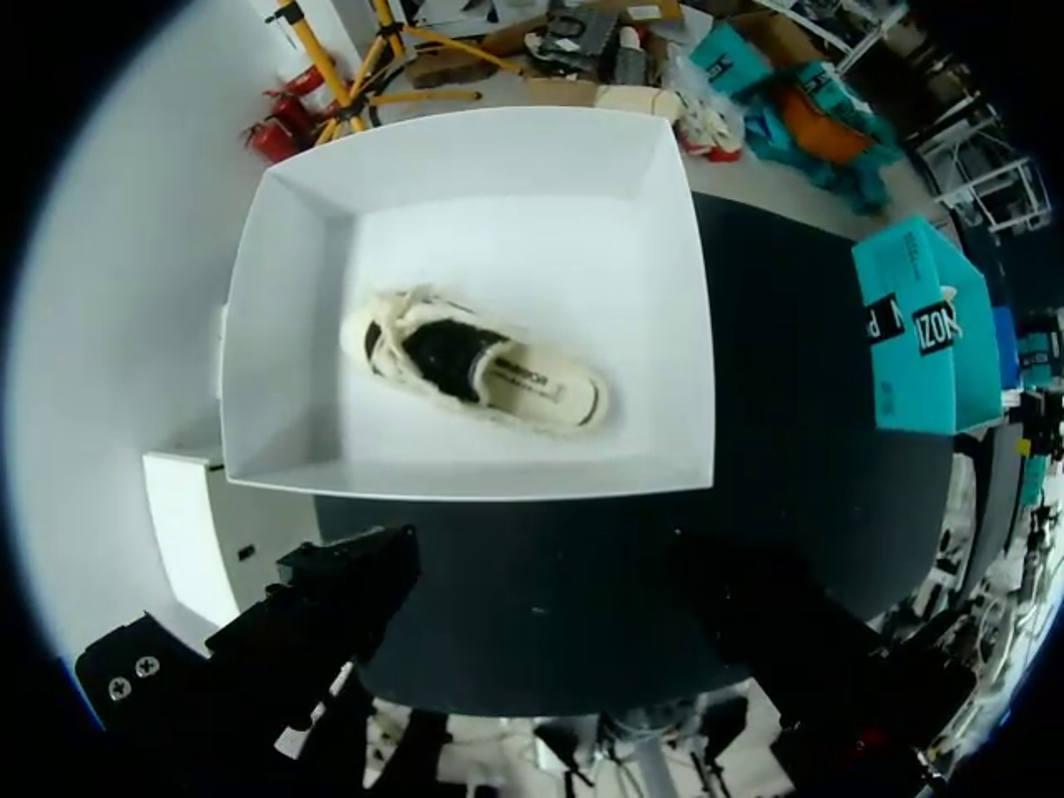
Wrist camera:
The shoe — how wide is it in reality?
Maybe 7.8 centimetres.
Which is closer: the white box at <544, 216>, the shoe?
Should be the shoe.
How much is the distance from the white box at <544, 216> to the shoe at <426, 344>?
My estimate is 19.2 centimetres.
